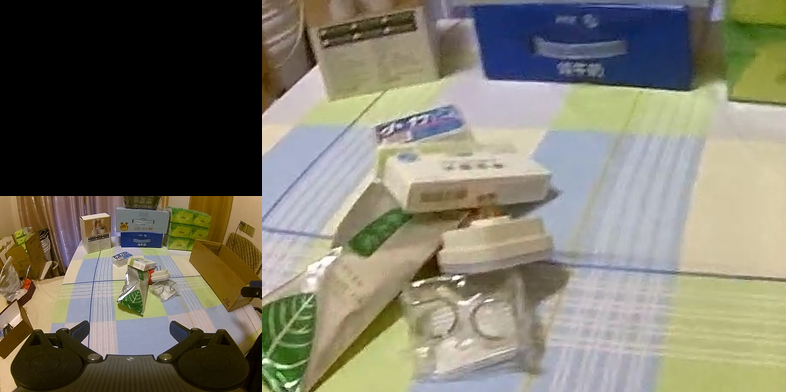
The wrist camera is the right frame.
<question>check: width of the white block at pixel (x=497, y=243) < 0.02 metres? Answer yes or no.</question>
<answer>no</answer>
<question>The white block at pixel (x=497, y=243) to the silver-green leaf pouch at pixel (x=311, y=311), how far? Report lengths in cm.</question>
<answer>about 12.7 centimetres</answer>
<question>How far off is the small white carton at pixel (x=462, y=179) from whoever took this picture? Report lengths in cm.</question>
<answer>about 45.9 centimetres</answer>
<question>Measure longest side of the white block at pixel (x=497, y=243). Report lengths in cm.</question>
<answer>about 7.7 centimetres</answer>
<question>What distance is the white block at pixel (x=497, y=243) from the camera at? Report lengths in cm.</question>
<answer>about 40.5 centimetres</answer>
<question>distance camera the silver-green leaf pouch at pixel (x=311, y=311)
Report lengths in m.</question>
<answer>about 0.396 metres</answer>
